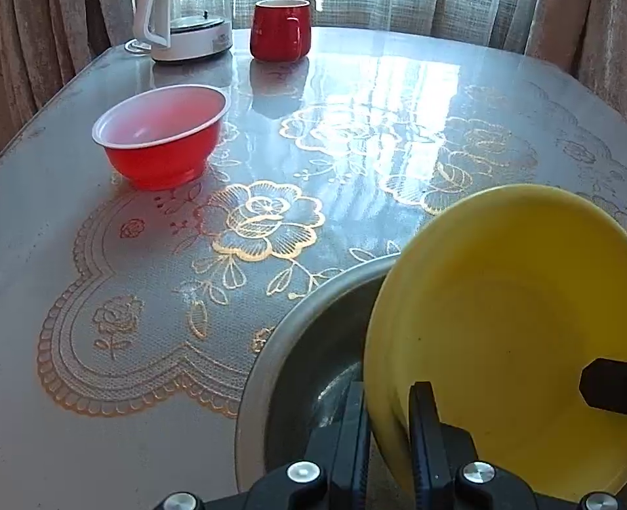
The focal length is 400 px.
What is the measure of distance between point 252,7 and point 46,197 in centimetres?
81.8

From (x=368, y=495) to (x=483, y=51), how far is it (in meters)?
0.841

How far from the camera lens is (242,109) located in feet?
1.357

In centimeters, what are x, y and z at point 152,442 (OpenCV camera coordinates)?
(-7.9, 8.5, 16.5)

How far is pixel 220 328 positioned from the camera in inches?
8.38

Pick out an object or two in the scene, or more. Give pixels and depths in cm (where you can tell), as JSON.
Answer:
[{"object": "steel basin", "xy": [286, 354], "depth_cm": 14.0}, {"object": "red bowl", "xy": [161, 144], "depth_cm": 25.7}, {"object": "red mug", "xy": [279, 29], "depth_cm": 49.4}, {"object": "white kettle", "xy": [187, 13]}, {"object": "tilted yellow bowl", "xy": [515, 335], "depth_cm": 13.7}]

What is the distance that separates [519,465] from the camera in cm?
12.0

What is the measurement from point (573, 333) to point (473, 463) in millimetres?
91

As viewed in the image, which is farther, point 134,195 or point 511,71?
point 511,71

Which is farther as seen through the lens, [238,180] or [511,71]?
[511,71]

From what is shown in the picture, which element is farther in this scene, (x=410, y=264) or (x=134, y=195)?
(x=134, y=195)

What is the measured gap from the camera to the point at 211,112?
1.047ft

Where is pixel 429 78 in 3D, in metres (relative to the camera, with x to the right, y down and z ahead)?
(0.157, -0.258, 0.524)

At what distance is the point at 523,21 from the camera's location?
0.863m

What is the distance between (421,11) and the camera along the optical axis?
935 millimetres

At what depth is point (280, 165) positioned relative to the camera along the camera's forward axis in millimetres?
332

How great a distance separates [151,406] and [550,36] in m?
1.129

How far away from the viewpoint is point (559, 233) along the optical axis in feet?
0.407
